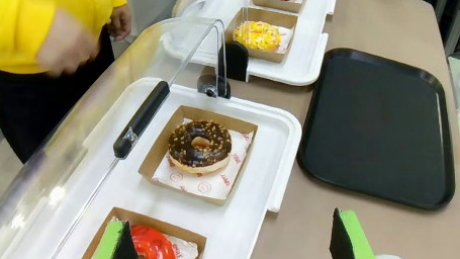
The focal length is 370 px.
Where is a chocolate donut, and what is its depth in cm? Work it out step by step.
Location: (200, 143)
Opposite edges: (169, 147), (231, 147)
Size in the image = 231 − 169 = 62 px
True size ≈ 8.8 cm
Distance = focal length × true size ÷ size in the image = 370 × 8.8 ÷ 62 = 52.5 cm
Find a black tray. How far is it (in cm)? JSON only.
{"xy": [376, 141], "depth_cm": 55.9}
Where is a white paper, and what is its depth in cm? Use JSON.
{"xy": [214, 184], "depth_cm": 50.7}
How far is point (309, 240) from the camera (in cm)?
44.5
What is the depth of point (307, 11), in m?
0.834
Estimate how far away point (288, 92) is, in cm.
64.1
